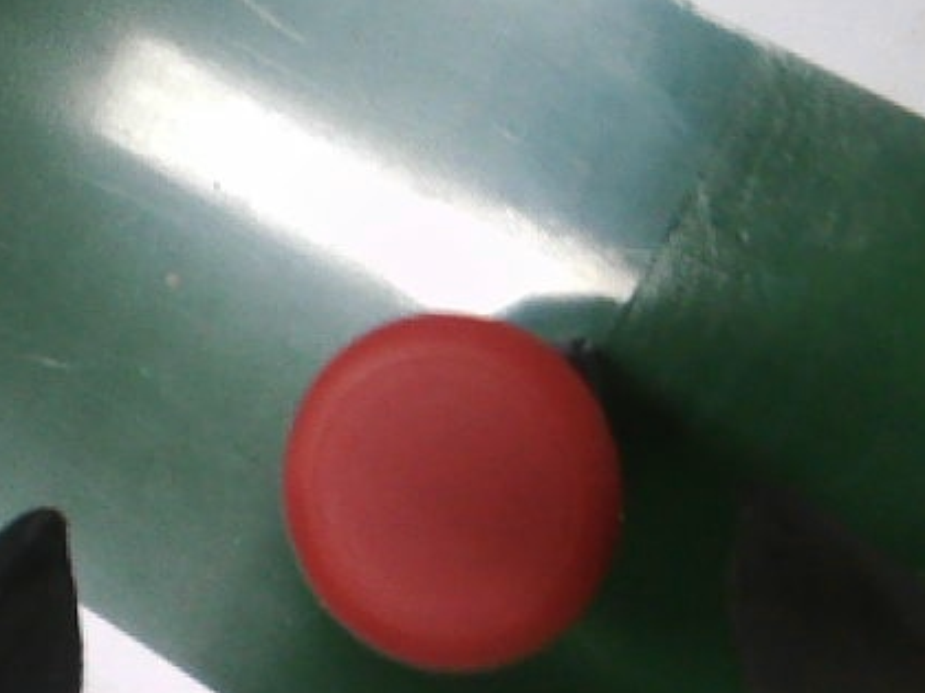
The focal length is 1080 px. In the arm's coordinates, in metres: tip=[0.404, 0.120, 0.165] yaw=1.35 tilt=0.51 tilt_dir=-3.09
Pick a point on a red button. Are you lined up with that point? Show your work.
Red button: pixel (452, 476)
Spot straight below the gripper: (436, 569)
Error right in the image: about 0.003 m
Error up in the image: about 0.011 m
Image right, in the arm's axes = (cos(yaw), sin(yaw)) = (cos(1.35), sin(1.35)) = (0.219, 0.976)
Image up, in the arm's axes = (-sin(yaw), cos(yaw)) = (-0.976, 0.219)
Move = error right * image right + error up * image up = 0.003 * (0.219, 0.976) + 0.011 * (-0.976, 0.219) = (-0.010, 0.005) m
Target = tip + move = (0.404, 0.120) + (-0.010, 0.005) = (0.394, 0.125) m
Length of the move = sqrt((-0.010)^2 + 0.005^2) = 0.011 m
Lined up (within 0.02 m)? 0.011 < 0.02, so yes
